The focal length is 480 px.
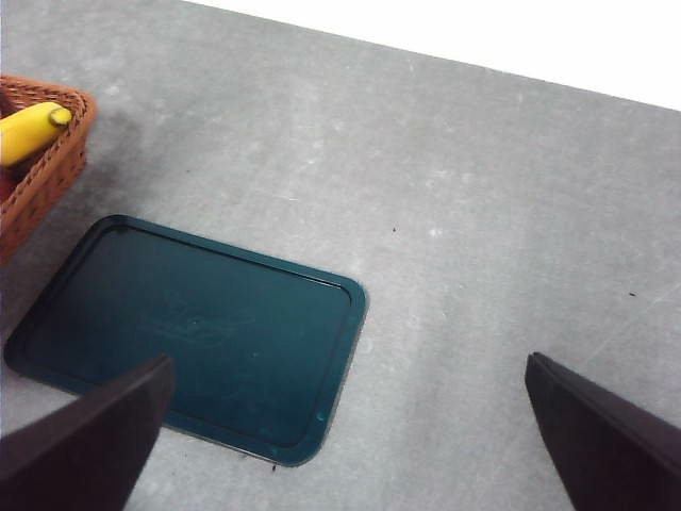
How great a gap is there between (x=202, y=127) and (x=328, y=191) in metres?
0.17

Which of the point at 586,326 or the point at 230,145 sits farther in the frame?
the point at 230,145

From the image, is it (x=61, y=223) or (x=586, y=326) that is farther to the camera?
(x=61, y=223)

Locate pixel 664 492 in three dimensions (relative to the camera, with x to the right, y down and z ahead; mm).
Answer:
(50, 38, 75)

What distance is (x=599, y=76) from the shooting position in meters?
0.60

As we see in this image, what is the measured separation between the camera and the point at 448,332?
1.374ft

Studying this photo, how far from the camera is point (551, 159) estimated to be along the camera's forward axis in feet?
1.77

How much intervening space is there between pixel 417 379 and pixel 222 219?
0.24 m

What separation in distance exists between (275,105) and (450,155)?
0.704 feet

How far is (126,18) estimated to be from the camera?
0.65m

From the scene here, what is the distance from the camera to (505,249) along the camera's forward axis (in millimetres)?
470

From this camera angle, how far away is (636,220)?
0.50m

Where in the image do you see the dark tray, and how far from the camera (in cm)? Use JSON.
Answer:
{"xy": [190, 334], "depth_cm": 40.3}

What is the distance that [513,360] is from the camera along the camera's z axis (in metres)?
0.41

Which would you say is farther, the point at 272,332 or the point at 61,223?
the point at 61,223

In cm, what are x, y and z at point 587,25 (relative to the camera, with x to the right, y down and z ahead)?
(27.8, -26.7, 56.1)

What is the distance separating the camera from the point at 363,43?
0.65 metres

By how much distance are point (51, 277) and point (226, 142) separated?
0.22 m
